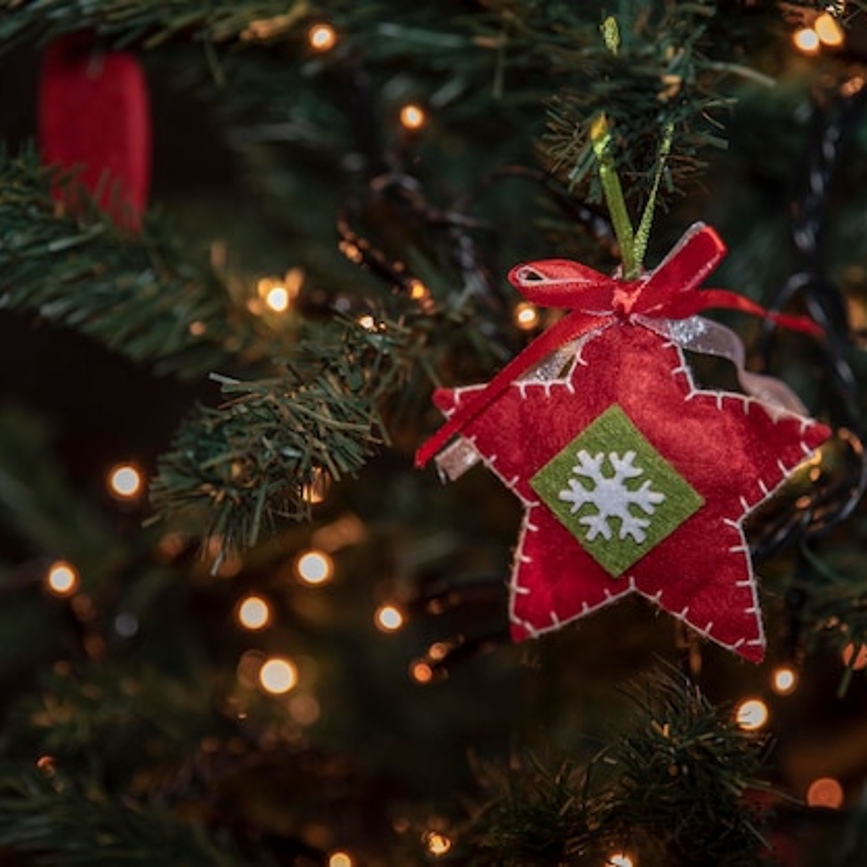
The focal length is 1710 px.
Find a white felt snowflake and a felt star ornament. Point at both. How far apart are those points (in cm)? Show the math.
White felt snowflake: at (610, 496), depth: about 41.5 cm
Felt star ornament: at (631, 455), depth: about 41.3 cm
Offset in the image plane: about 1.1 cm
Depth offset = 41.5 - 41.3 = 0.2 cm
Straight-line distance = sqrt(offset in the image plane^2 + depth offset^2) = sqrt(1.1^2 + 0.2^2) = 1.1 cm
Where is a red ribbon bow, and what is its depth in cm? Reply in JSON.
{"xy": [608, 310], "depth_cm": 41.9}
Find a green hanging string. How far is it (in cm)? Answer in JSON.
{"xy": [612, 179], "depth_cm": 40.7}
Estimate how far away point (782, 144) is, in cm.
53.2
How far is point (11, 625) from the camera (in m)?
0.624
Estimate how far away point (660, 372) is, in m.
0.418
